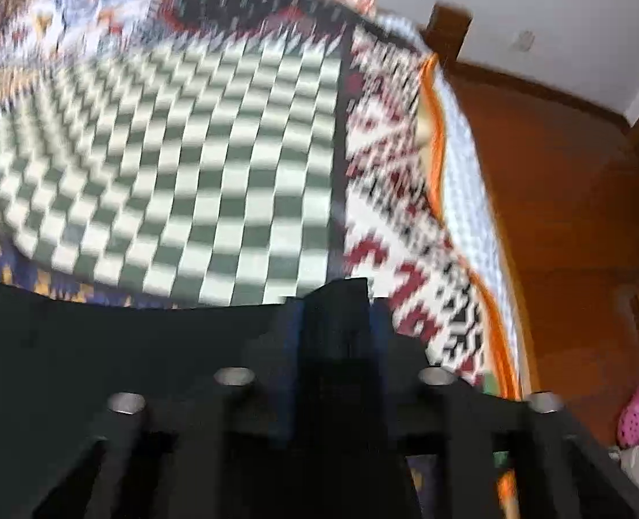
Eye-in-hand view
Prompt: Estimate how far from the lens point (259, 15) is.
[A] 13.6 centimeters [B] 46.6 centimeters [C] 86.4 centimeters [D] 25.2 centimeters
Response: D

Prompt: the depth at point (514, 103)?
[A] 1238.3 centimeters [B] 262.3 centimeters [C] 569.9 centimeters [D] 120.7 centimeters
Response: D

Prompt: Which one is closer up, point (485, 31) or point (355, 244)?
[A] point (355, 244) [B] point (485, 31)
Response: A

Prompt: Say whether point (59, 196) sits closer to the lens than point (270, 362) does.
[A] Yes [B] No
Response: B

Prompt: Would you say point (199, 28) sits under 50 centimeters away from the camera?
[A] No [B] Yes
Response: B

Prompt: Estimate, in the real 3D scene, the distance from point (514, 103) to point (199, 28).
[A] 139.6 centimeters [B] 72.8 centimeters [C] 267.5 centimeters
Response: A

Prompt: Using depth, how far is point (355, 244) from point (59, 196)?
[A] 18.0 centimeters [B] 12.6 centimeters
Response: A

